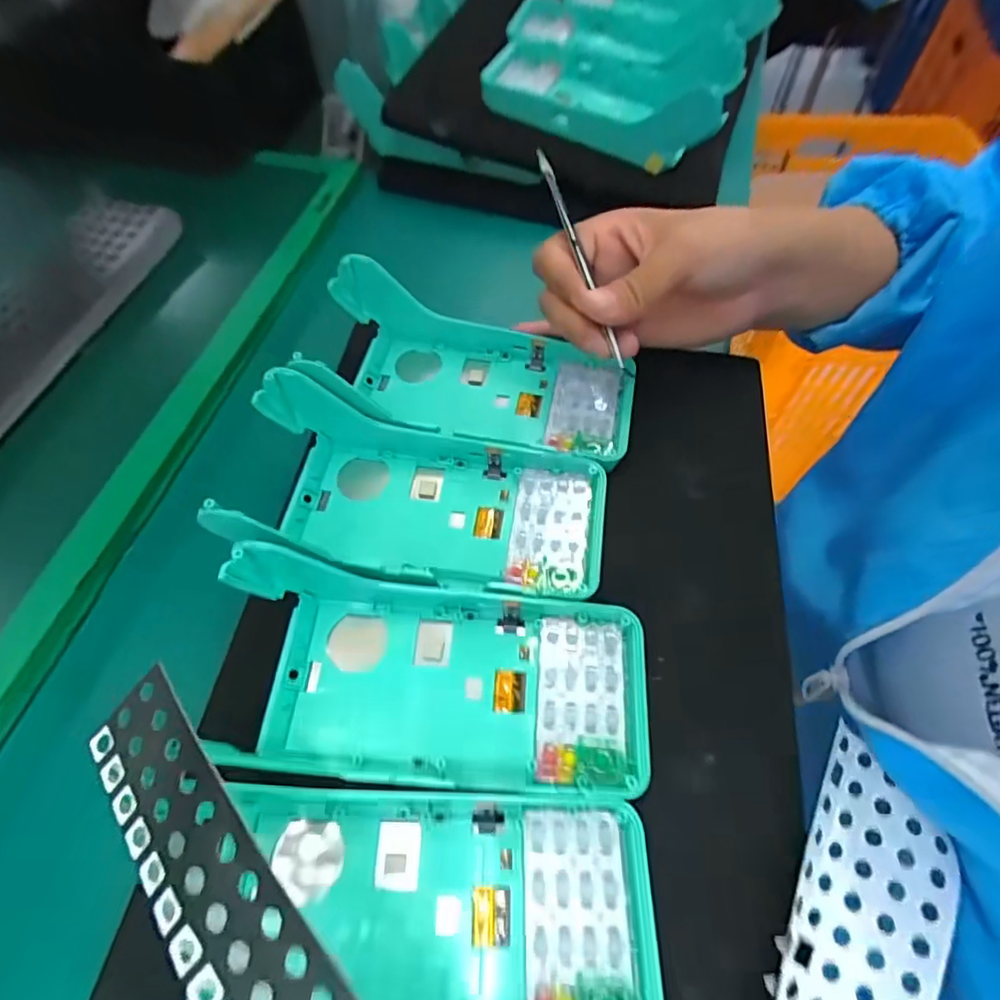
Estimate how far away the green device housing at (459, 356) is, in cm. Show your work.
Endpoints: (328, 292), (631, 414)
True size: about 17.4 cm
Size in pixels = sqrt((631 - 328)^2 + (414 - 292)^2) = 327 px
Focal length: about 550 px
Depth = focal length * true size / size in pixels = 550 * 17.4 / 327 = 29.3 cm
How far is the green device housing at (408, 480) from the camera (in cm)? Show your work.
Endpoints: (251, 403), (603, 514)
True size: about 17.3 cm
Size in pixels = sqrt((603 - 251)^2 + (514 - 403)^2) = 369 px
Depth = focal length * true size / size in pixels = 550 * 17.3 / 369 = 25.8 cm
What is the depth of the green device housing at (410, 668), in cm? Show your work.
Endpoints: (219, 581), (642, 629)
True size: about 16.4 cm
Size in pixels = sqrt((642 - 219)^2 + (629 - 581)^2) = 426 px
Depth = focal length * true size / size in pixels = 550 * 16.4 / 426 = 21.2 cm
